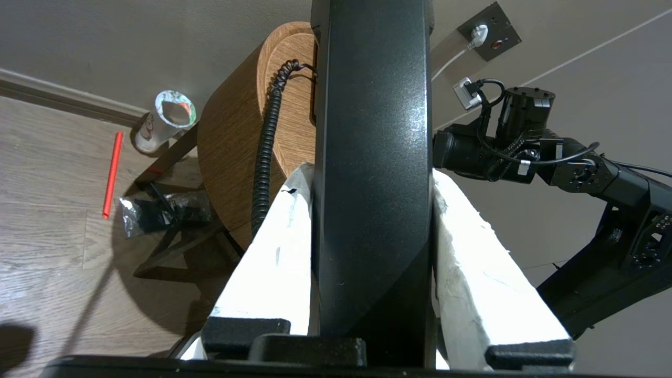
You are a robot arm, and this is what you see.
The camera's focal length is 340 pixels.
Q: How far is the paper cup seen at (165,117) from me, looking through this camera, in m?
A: 0.787
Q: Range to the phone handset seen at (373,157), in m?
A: 0.093
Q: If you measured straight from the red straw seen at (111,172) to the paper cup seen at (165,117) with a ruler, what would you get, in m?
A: 0.196
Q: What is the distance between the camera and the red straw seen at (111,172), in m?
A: 0.818
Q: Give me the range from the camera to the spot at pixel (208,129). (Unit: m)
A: 0.478
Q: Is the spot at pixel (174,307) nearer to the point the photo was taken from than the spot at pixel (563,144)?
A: No.
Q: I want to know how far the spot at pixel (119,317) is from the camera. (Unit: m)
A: 0.720
